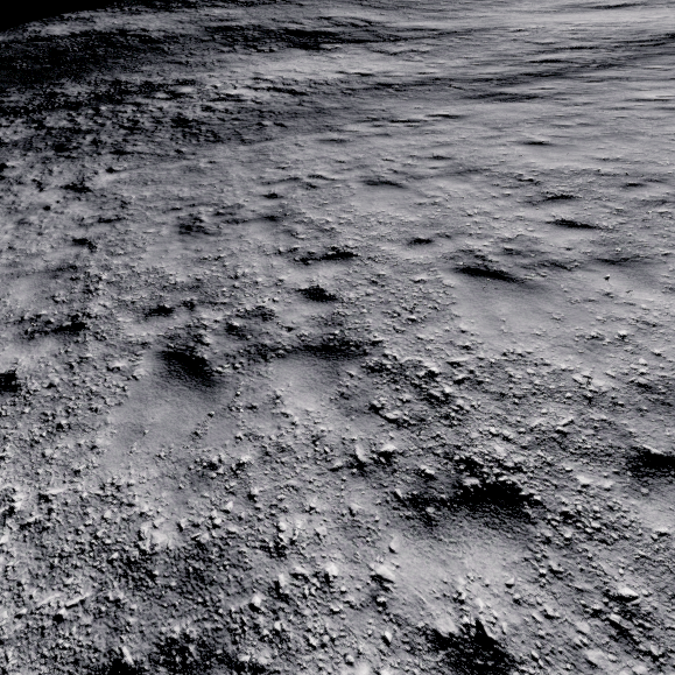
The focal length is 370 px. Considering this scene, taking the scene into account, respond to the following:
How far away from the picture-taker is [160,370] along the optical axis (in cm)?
453

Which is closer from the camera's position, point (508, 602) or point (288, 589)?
point (508, 602)

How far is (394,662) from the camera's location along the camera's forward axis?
232 cm

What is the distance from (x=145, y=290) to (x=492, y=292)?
205 inches

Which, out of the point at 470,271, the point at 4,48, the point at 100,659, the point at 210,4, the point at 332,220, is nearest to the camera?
the point at 100,659

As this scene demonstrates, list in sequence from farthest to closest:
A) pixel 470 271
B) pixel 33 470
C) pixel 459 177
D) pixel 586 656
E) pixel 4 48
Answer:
pixel 4 48
pixel 459 177
pixel 470 271
pixel 33 470
pixel 586 656

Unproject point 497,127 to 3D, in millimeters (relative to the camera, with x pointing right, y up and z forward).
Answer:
(4431, 5835, 10104)

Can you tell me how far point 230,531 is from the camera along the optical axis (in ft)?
9.91

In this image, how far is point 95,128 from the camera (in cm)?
1546

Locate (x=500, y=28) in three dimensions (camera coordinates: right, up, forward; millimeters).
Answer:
(11669, 22111, 25747)

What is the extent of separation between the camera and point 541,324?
425 centimetres

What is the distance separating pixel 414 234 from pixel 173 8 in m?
50.5

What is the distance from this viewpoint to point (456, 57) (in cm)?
1975

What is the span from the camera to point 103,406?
13.8 ft

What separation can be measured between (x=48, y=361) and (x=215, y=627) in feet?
13.6

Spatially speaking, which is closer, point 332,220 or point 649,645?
point 649,645

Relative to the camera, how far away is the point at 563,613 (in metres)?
2.38

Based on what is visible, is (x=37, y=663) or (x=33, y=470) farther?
(x=33, y=470)

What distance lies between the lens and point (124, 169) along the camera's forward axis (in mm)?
11462

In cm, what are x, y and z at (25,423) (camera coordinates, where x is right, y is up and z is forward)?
(-346, -95, 418)

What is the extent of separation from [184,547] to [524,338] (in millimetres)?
3809

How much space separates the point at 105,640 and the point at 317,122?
46.1 feet

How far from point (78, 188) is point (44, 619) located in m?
11.4
